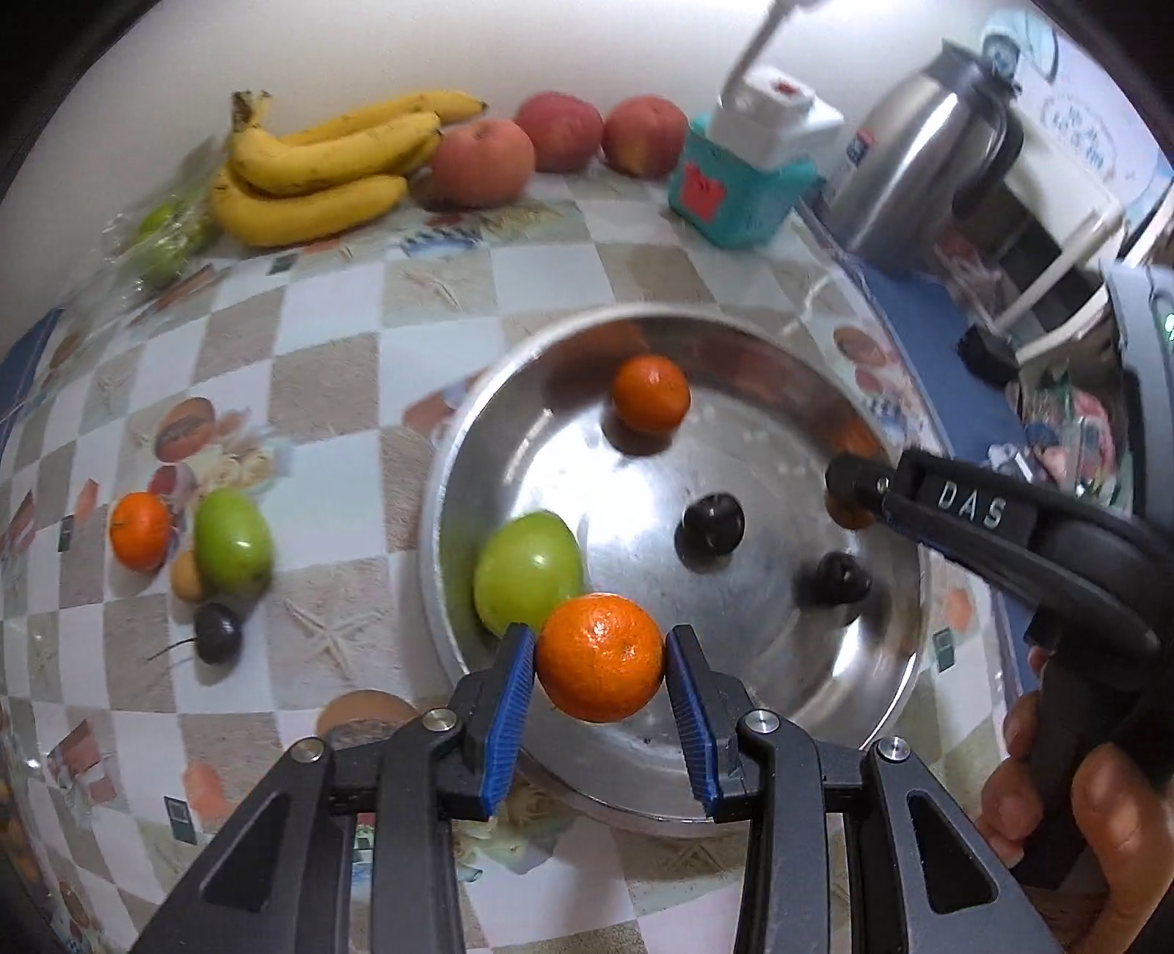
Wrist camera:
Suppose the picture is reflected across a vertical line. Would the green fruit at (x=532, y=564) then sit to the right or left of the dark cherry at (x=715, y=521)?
right

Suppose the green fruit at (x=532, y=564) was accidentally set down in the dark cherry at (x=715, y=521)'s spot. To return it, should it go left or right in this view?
left

